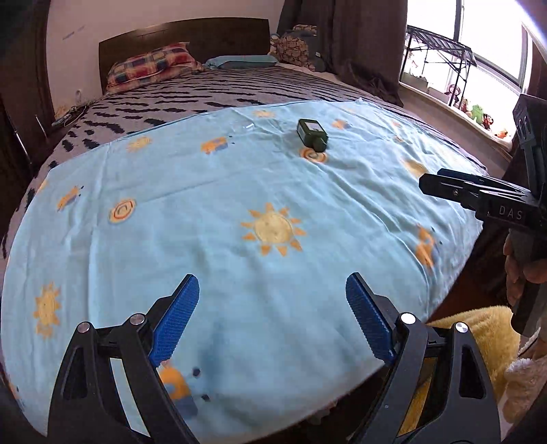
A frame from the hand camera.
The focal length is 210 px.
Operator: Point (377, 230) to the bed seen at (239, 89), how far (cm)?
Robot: 71.5 cm.
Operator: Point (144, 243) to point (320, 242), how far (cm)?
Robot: 17.8 cm.
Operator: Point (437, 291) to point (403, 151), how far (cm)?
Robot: 29.2 cm.
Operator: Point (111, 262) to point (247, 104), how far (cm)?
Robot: 50.1 cm.
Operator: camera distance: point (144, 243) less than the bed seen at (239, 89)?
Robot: Yes.
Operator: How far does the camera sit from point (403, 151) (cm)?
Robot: 35.6 cm.
